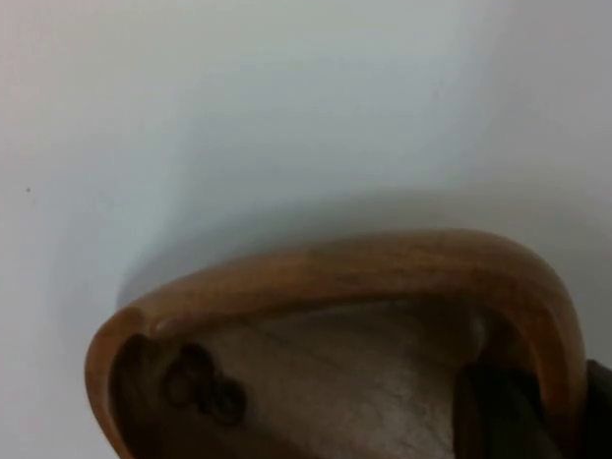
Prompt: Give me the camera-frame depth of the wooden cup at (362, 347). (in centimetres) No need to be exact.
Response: Roughly 12 cm.

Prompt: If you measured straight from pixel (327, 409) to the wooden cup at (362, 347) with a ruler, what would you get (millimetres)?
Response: Roughly 16 mm.

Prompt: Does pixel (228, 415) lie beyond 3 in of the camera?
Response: Yep.

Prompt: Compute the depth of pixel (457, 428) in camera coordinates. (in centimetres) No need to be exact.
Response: Roughly 12 cm.

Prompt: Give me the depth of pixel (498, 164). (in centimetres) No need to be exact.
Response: Roughly 12 cm.

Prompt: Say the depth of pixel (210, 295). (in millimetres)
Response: Roughly 109 mm.

